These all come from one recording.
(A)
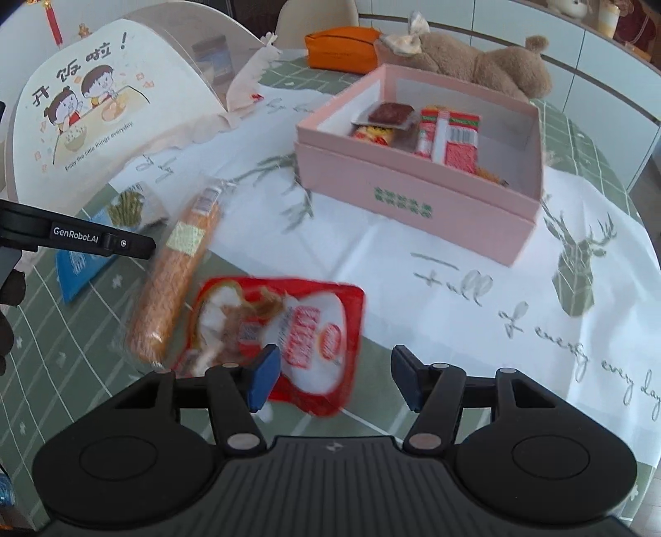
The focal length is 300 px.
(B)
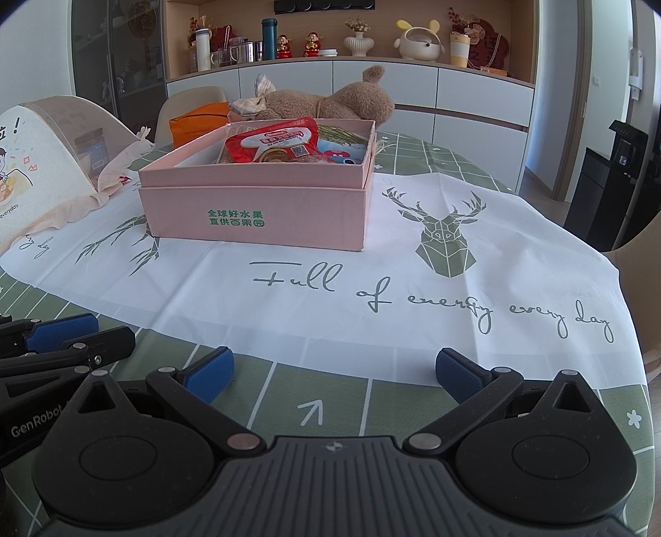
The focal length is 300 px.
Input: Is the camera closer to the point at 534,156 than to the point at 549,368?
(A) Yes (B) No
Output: B
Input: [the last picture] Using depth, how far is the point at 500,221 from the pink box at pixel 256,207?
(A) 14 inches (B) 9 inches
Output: B
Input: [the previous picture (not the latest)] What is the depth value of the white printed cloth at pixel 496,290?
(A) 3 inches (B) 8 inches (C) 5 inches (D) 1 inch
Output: B
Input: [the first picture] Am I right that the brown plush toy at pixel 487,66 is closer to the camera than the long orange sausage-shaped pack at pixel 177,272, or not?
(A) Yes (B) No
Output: B
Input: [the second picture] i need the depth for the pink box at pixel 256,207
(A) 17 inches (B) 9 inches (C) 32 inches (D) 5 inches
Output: B
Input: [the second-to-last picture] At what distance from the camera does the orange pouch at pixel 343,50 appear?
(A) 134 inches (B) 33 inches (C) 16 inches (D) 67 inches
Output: C
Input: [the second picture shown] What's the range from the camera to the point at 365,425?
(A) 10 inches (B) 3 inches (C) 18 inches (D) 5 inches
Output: D
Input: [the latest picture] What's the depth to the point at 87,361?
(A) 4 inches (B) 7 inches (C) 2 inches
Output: A
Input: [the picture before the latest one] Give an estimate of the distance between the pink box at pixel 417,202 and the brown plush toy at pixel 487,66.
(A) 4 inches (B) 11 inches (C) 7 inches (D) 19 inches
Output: B
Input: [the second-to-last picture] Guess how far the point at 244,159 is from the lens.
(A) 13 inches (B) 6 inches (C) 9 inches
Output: A
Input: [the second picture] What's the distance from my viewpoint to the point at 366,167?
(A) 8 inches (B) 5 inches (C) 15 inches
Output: A
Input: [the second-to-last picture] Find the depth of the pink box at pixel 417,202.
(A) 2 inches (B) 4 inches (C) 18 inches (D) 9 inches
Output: D
